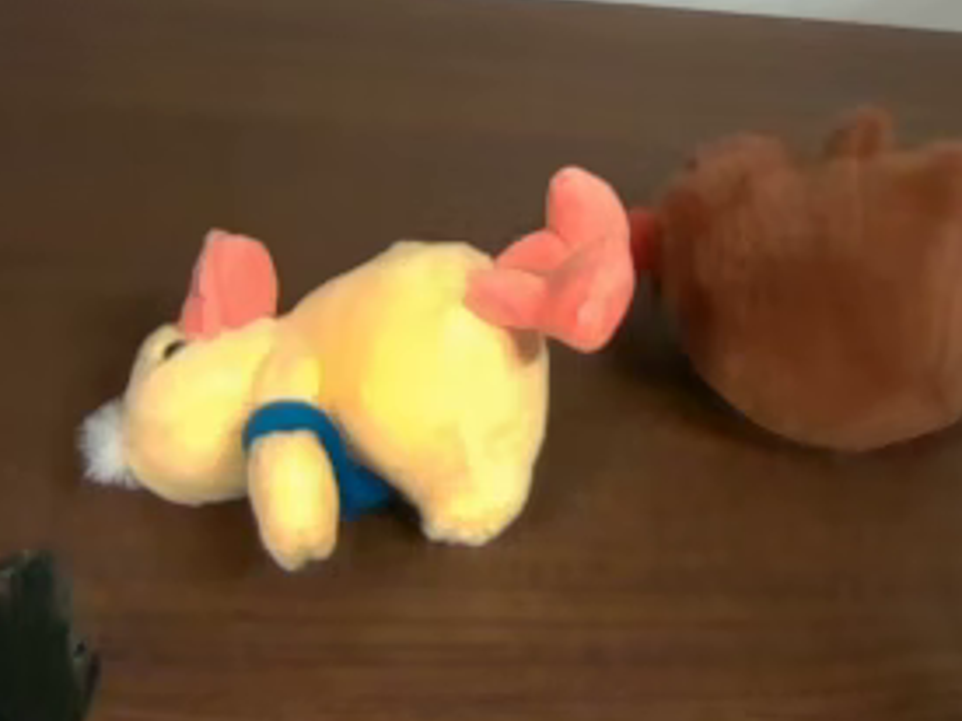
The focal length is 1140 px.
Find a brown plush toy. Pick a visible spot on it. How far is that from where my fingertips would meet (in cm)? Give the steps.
Where the fingertips would meet: pixel (628, 606), depth: about 9.5 cm
Brown plush toy: pixel (837, 292), depth: about 32.5 cm
Forward = object depth - fingertip depth = 32.5 - 9.5 = 23.0 cm
Right of the fingertips: about 5.7 cm
Down from the fingertips: about -0.8 cm
Straight-line distance = sqrt(forward^2 + right^2 + down^2) = sqrt(23.0^2 + 5.7^2 + (-0.8)^2) = 23.7 cm
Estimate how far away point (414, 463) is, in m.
0.287
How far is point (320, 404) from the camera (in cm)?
28.5
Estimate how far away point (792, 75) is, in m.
0.578
